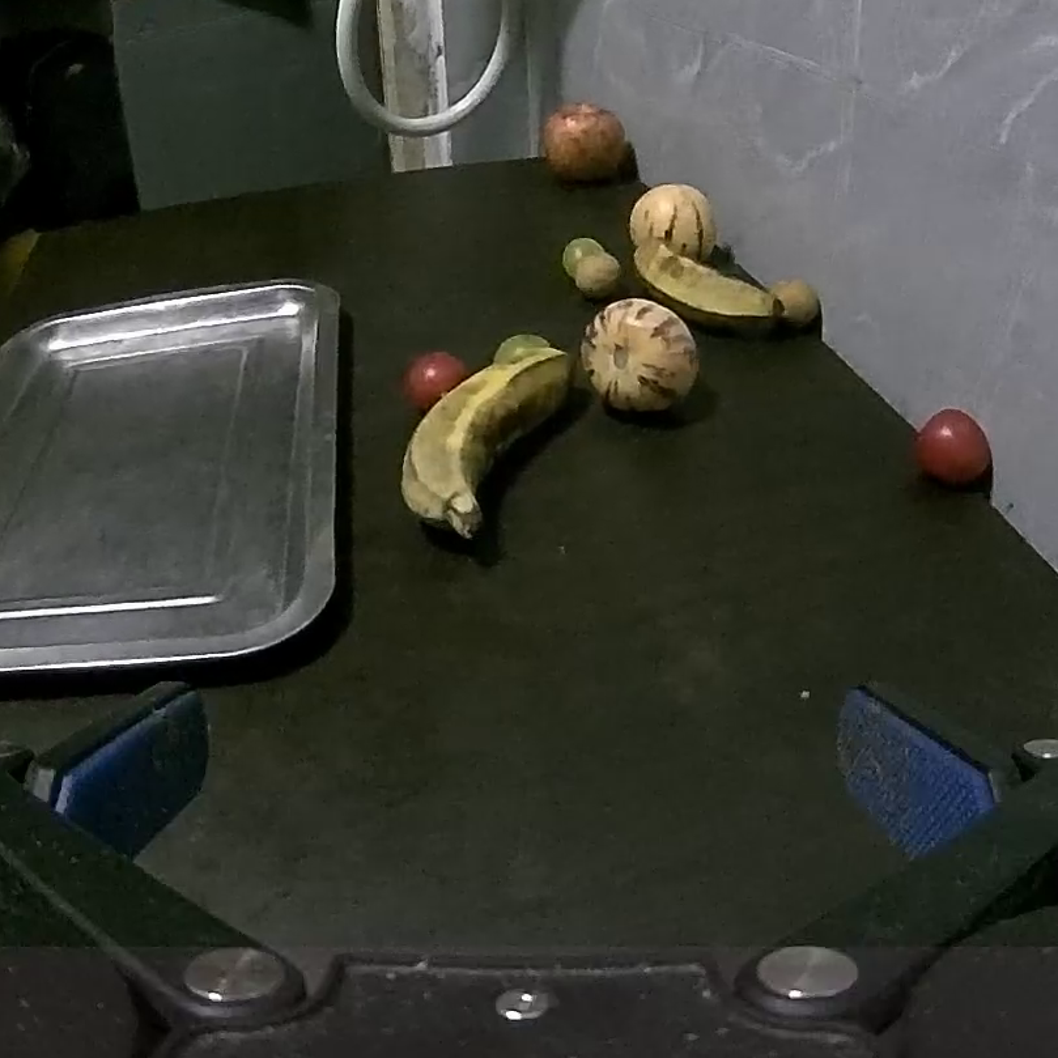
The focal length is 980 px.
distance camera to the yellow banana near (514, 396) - 417 millimetres
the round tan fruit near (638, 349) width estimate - 49 millimetres
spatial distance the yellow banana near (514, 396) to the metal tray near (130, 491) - 179 millimetres
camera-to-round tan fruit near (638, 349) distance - 426 millimetres
